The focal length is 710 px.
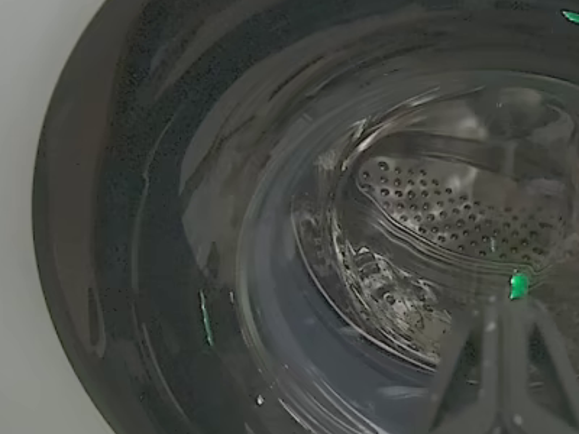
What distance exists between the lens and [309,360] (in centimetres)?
50.9

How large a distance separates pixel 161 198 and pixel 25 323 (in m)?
0.18

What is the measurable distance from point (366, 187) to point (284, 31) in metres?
0.13

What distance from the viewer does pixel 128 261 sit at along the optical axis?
0.45 metres

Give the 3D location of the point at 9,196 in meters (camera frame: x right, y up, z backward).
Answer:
(-0.162, 0.011, -0.501)

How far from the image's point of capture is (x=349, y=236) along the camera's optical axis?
0.49m

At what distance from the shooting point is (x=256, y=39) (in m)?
0.36

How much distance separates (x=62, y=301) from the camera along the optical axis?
466mm

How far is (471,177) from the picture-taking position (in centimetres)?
44.3

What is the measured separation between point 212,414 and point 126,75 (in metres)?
0.22

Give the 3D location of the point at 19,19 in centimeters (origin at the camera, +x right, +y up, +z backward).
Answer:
(-13.6, 10.3, -44.1)

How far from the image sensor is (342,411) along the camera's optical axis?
1.700ft

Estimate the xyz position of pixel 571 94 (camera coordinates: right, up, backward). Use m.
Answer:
(0.141, 0.065, -0.351)

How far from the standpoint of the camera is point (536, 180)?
42.6 centimetres

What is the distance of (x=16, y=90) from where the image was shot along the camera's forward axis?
0.46 meters
